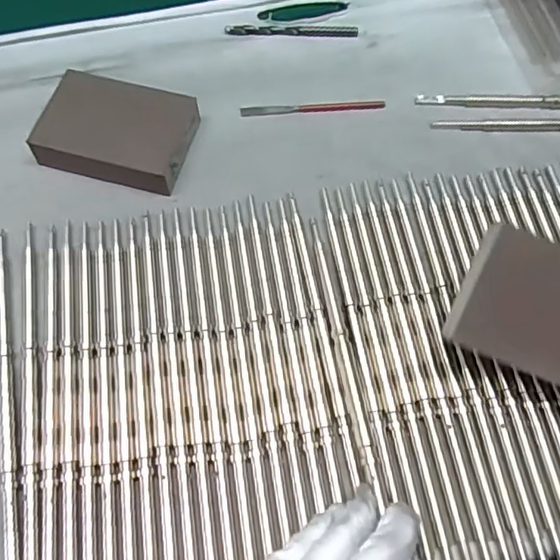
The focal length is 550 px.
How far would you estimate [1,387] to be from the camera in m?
0.310

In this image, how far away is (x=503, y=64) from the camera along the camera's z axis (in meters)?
0.433

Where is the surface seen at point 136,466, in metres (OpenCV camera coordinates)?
(-0.077, 0.101, 0.295)

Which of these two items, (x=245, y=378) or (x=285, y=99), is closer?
(x=245, y=378)

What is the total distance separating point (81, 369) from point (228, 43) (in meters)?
0.278

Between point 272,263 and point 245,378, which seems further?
point 272,263

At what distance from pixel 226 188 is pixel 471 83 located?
0.211 m

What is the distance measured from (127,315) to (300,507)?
150mm

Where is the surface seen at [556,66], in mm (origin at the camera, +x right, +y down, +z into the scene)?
(211, -163, 418)

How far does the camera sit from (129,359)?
1.054 ft

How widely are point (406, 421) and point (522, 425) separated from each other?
66 mm

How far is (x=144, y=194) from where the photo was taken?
370mm

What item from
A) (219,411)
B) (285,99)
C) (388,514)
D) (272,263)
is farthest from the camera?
(285,99)

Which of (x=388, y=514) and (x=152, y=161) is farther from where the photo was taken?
(x=152, y=161)

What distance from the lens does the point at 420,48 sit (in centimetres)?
43.6

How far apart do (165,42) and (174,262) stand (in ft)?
0.656

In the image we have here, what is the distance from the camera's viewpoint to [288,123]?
403 mm

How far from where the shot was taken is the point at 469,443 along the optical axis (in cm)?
30.7

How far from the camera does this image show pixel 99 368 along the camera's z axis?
1.041 ft

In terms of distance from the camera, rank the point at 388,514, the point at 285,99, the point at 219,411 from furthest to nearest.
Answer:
1. the point at 285,99
2. the point at 219,411
3. the point at 388,514

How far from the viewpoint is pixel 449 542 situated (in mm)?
285

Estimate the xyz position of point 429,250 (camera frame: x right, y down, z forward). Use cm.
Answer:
(9.8, -2.0, 35.9)

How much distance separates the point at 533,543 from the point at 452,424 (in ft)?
0.229
